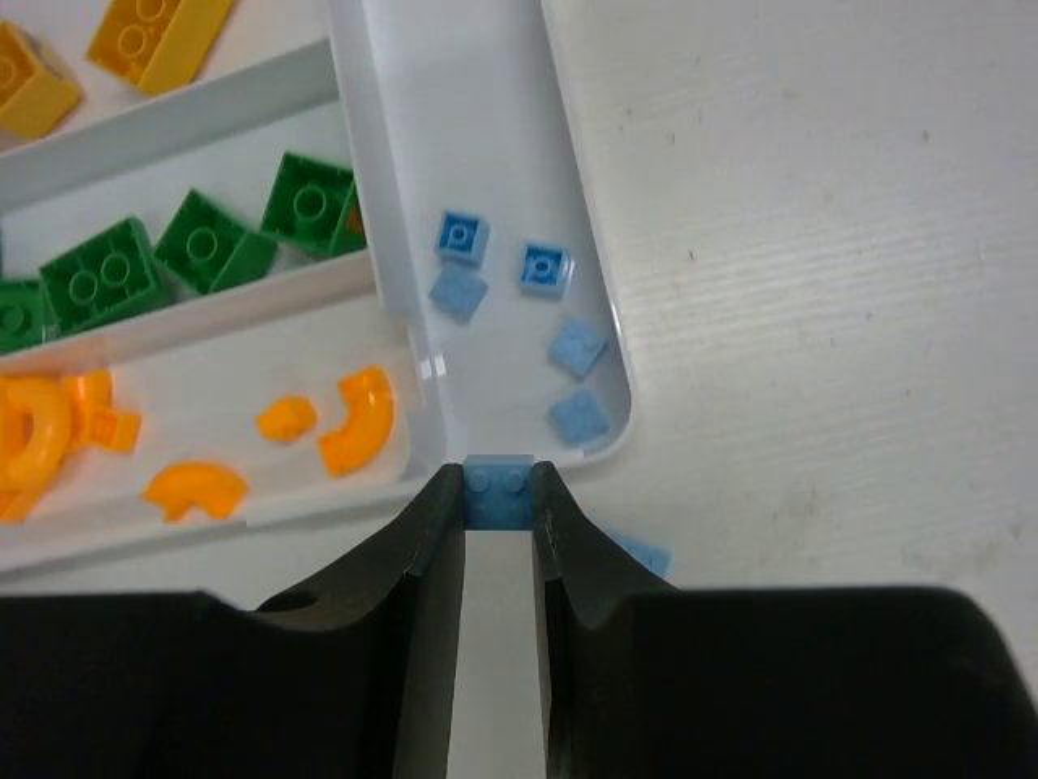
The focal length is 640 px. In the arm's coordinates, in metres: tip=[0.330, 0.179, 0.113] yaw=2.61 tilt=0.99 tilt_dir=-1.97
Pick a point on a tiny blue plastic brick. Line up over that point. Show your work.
Tiny blue plastic brick: at (498, 503)
Going straight down, the gripper lands at: (499, 477)
Offset right in the picture: about 0.003 m
Offset up in the picture: about -0.005 m
Picture right, in the arm's axes = (cos(yaw), sin(yaw)) = (cos(2.61), sin(2.61)) = (-0.862, 0.507)
Picture up, in the arm's axes = (-sin(yaw), cos(yaw)) = (-0.507, -0.862)
Move = offset right * picture right + offset up * picture up = 0.003 * (-0.862, 0.507) + (-0.005) * (-0.507, -0.862) = (0.000, 0.006) m
New position = tip + move = (0.330, 0.179) + (0.000, 0.006) = (0.330, 0.185) m
Distance to move = sqrt(0.000^2 + 0.006^2) = 0.006 m
Lined up to begin with (within 0.02 m)? 0.006 < 0.02, so yes
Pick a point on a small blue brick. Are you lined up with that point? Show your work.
Small blue brick: at (463, 239)
Going straight down, the gripper lands at: (499, 477)
Offset right in the picture: about -0.032 m
Offset up in the picture: about 0.086 m
Picture right, in the arm's axes = (cos(yaw), sin(yaw)) = (cos(2.61), sin(2.61)) = (-0.862, 0.507)
Picture up, in the arm's axes = (-sin(yaw), cos(yaw)) = (-0.507, -0.862)
Move = offset right * picture right + offset up * picture up = -0.032 * (-0.862, 0.507) + 0.086 * (-0.507, -0.862) = (-0.016, -0.090) m
New position = tip + move = (0.330, 0.179) + (-0.016, -0.090) = (0.314, 0.089) m
Distance to move = sqrt((-0.016)^2 + (-0.090)^2) = 0.091 m
Lined up (within 0.02 m)? 0.091 >= 0.02, so no
